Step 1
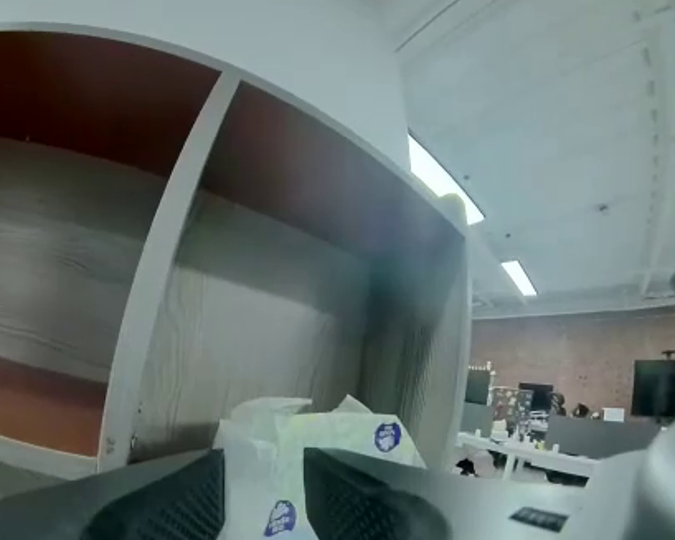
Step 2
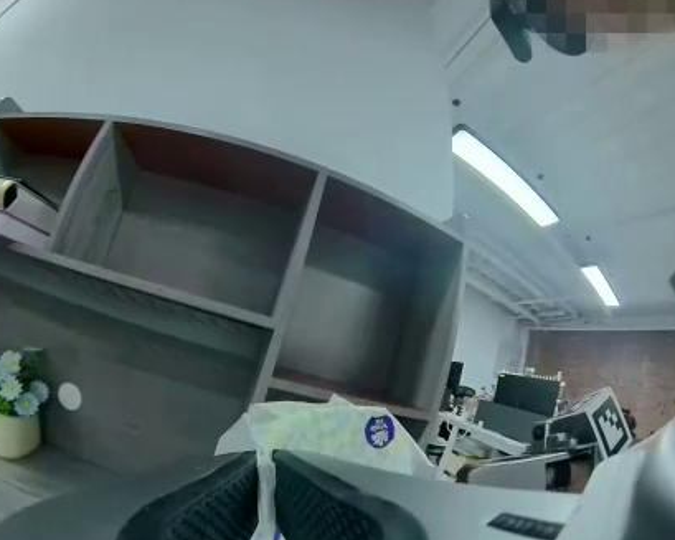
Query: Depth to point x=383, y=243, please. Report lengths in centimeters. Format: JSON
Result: {"estimate_cm": 48.9}
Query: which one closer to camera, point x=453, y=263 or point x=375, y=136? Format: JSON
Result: {"estimate": "point x=453, y=263"}
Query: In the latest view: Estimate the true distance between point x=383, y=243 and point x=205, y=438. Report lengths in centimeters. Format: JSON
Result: {"estimate_cm": 47.3}
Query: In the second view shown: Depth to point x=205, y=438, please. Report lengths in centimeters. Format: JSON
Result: {"estimate_cm": 30.4}
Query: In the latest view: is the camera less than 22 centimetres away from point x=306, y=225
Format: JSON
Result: {"estimate": false}
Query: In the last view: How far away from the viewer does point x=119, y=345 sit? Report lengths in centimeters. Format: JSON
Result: {"estimate_cm": 28.5}
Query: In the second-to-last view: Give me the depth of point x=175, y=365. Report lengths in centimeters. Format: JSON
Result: {"estimate_cm": 17.5}
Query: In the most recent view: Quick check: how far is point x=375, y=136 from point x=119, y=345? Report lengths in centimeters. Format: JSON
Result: {"estimate_cm": 68.1}
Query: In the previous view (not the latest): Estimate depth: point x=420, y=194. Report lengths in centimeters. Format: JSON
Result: {"estimate_cm": 22.3}
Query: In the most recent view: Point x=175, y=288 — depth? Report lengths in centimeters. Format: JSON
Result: {"estimate_cm": 34.5}
